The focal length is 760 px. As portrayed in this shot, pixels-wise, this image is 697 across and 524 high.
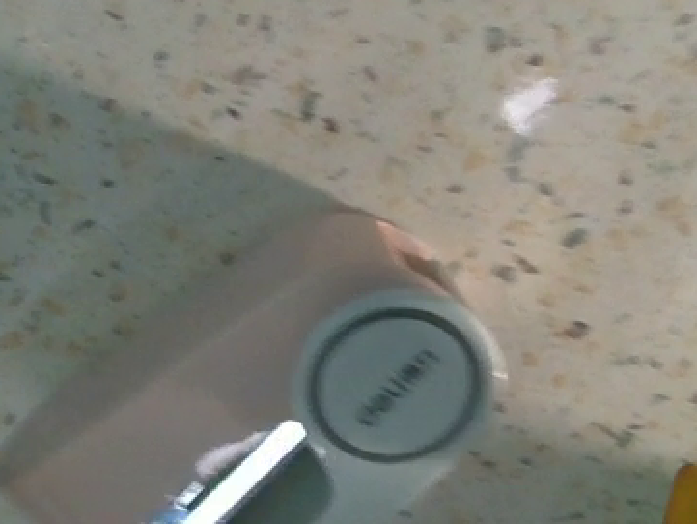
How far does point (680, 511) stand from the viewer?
9.4 cm

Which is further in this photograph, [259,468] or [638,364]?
[638,364]

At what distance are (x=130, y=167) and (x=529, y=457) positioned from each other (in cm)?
8.2

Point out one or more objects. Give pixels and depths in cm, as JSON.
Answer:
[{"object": "metal clip", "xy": [265, 472], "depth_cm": 10.1}]

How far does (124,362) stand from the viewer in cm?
10.7

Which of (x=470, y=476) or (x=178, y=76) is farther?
(x=470, y=476)

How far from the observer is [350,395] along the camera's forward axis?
0.092 meters

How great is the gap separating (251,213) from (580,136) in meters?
0.049

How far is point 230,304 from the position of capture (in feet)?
0.325

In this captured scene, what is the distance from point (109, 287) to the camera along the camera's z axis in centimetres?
11.1

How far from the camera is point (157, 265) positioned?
0.110 metres

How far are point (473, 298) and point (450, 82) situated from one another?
0.034 meters

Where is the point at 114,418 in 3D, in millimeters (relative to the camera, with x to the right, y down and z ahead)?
(-29, 19, 92)

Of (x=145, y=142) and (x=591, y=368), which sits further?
(x=591, y=368)

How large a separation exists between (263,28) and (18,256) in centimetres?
4.8

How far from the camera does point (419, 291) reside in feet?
0.295

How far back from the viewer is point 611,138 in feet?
0.369

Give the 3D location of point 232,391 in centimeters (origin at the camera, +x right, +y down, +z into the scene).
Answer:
(-1.4, 1.6, 9.3)
